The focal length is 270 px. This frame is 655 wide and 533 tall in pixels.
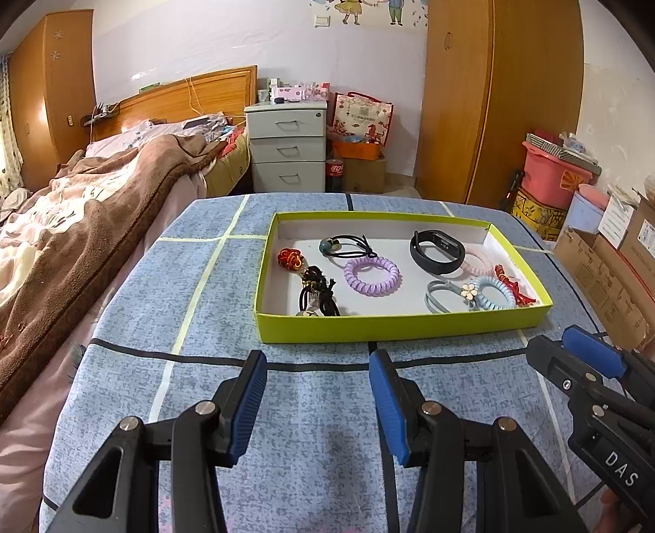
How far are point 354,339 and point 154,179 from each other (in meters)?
0.69

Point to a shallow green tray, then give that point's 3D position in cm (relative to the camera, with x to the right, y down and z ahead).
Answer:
[390,326], at (4.5, 4.3, 18.6)

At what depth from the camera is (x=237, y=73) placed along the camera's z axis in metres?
1.26

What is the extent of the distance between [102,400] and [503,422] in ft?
0.81

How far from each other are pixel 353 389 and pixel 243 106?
1699 mm

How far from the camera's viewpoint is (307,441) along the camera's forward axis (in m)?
0.14

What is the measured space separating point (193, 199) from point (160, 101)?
1338mm

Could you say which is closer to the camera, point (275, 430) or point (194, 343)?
point (275, 430)

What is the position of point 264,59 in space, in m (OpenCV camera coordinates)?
(-0.377, -1.320, 1.281)

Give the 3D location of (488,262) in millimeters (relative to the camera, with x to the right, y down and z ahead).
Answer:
(190, -8, 276)

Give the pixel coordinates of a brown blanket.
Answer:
[60, 231]

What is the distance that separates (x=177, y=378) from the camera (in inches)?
6.36

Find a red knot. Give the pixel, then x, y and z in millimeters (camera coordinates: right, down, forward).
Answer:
[290, 258], at (-35, -8, 251)

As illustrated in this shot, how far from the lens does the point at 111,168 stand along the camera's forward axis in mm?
933

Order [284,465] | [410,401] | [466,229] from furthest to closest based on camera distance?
[466,229]
[284,465]
[410,401]

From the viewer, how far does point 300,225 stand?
0.979ft

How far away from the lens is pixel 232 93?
1.33m

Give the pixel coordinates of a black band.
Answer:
(437,251)

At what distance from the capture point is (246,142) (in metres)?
1.21

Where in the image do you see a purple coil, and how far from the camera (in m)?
(371, 276), 0.259 m

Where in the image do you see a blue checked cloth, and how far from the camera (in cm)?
(155, 292), 22.8 cm

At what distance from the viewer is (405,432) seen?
0.218 feet

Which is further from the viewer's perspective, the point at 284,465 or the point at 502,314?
the point at 502,314
